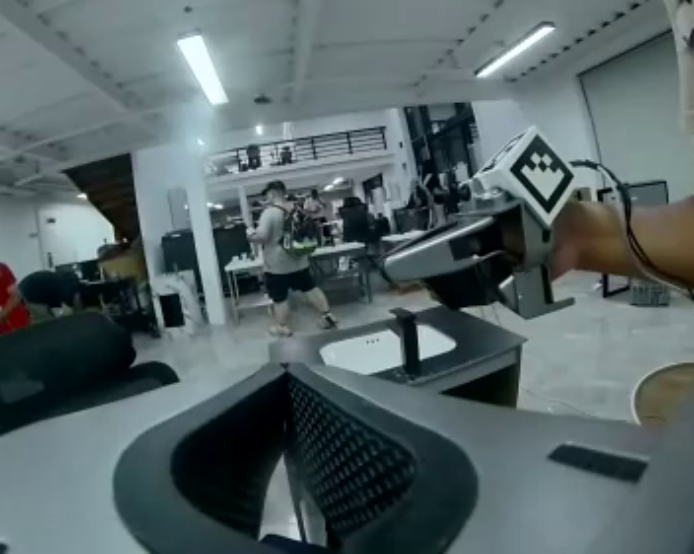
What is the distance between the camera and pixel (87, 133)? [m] 2.71 m.
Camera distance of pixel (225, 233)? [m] 4.07 m.
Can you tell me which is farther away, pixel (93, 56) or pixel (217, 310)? Pixel (217, 310).
